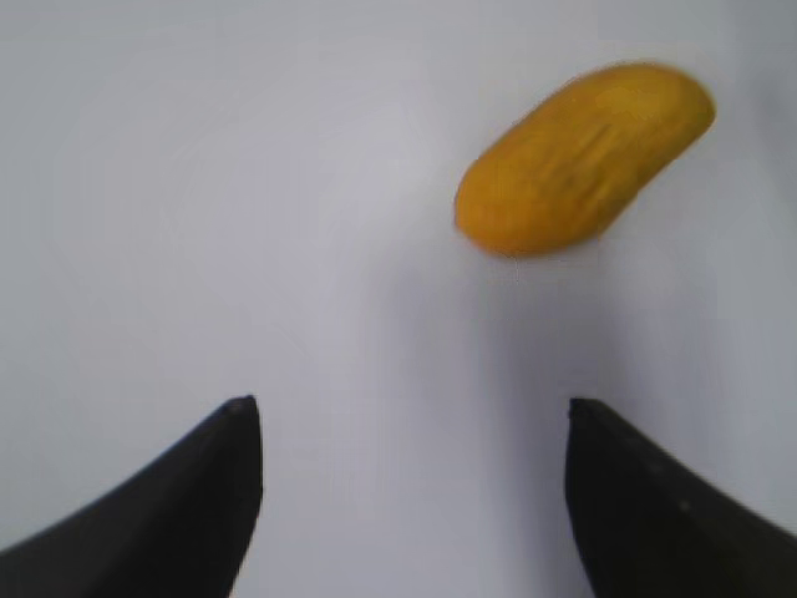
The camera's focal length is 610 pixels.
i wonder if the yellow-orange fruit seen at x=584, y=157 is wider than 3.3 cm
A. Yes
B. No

A.

